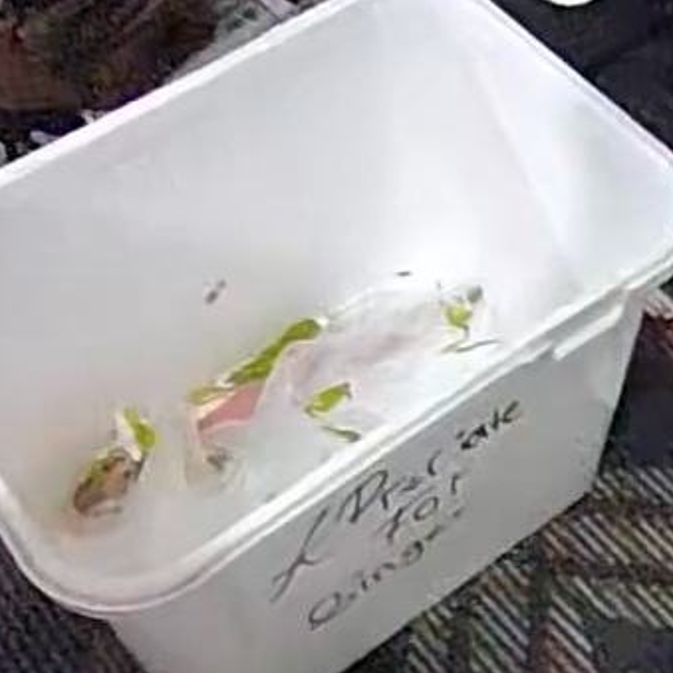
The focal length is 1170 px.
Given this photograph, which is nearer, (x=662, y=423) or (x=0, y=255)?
(x=0, y=255)

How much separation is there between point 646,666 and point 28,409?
1.001 feet

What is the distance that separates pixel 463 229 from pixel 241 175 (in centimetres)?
13.8

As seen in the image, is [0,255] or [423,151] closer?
[0,255]

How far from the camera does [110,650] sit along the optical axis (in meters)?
0.566

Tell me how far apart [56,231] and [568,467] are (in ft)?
0.846

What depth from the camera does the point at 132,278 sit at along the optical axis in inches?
21.27

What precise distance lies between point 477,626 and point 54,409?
222mm

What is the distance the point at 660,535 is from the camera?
1.886ft

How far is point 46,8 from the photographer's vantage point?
162.6 centimetres

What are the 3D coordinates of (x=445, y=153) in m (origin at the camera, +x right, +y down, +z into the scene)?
(0.055, -0.091, 0.583)

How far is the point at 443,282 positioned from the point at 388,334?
6.5 centimetres

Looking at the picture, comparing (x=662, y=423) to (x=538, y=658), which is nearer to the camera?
(x=538, y=658)

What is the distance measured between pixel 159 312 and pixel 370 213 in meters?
0.126

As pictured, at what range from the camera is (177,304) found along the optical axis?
22.43 inches

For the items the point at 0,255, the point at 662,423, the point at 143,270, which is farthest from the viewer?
the point at 662,423

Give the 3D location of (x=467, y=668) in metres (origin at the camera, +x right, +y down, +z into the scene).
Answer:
(0.061, 0.154, 0.541)

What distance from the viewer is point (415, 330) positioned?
60.4 centimetres

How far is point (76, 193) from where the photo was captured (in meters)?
0.486

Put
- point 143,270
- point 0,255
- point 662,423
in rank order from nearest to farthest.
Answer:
point 0,255 < point 143,270 < point 662,423

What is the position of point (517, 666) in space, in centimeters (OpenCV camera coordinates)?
(8.4, 15.3, 54.2)

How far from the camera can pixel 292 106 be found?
0.527 meters

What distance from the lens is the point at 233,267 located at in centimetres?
58.0
